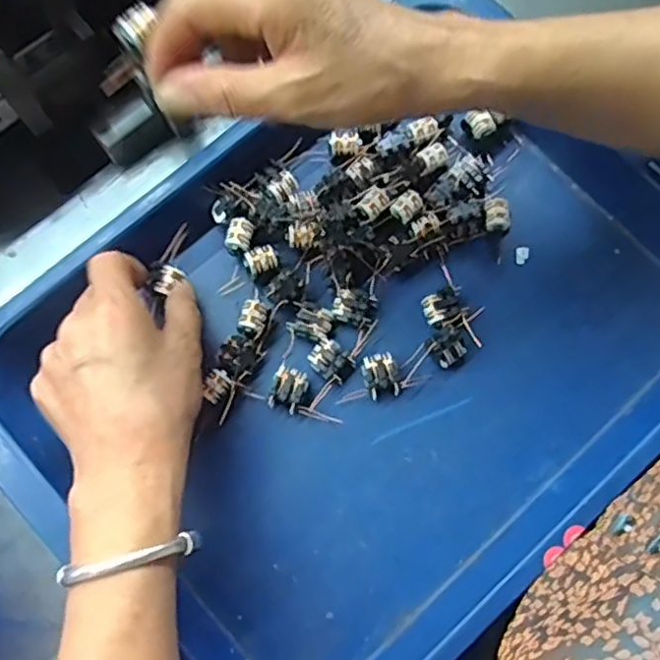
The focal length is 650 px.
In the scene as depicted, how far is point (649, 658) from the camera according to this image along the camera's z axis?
8.07 inches

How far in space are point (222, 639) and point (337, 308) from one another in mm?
192

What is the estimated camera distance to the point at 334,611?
342mm

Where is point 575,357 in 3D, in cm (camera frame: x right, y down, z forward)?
(14.7, 1.7, 38.3)

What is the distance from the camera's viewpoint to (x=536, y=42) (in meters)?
0.28

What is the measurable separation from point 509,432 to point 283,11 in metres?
0.24

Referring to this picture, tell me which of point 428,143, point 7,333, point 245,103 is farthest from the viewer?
point 428,143

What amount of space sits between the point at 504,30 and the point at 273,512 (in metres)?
0.26

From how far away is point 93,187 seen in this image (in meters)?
0.41

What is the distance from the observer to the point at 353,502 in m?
0.36

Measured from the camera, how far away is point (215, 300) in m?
0.39

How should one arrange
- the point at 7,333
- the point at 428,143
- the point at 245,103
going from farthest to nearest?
1. the point at 428,143
2. the point at 7,333
3. the point at 245,103

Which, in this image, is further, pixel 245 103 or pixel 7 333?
pixel 7 333

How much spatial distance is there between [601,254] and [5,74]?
1.126ft

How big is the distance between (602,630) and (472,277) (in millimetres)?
218

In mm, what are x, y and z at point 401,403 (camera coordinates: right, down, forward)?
(42, 43, 372)

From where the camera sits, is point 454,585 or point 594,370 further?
point 594,370

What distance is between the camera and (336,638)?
1.110 ft

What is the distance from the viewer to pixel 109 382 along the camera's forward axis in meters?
0.30

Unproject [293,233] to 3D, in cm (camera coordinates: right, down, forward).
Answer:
(-2.0, -5.4, 38.1)

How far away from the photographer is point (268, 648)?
339 millimetres

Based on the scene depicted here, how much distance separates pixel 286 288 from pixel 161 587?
17.3 centimetres

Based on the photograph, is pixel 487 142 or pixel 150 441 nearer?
pixel 150 441
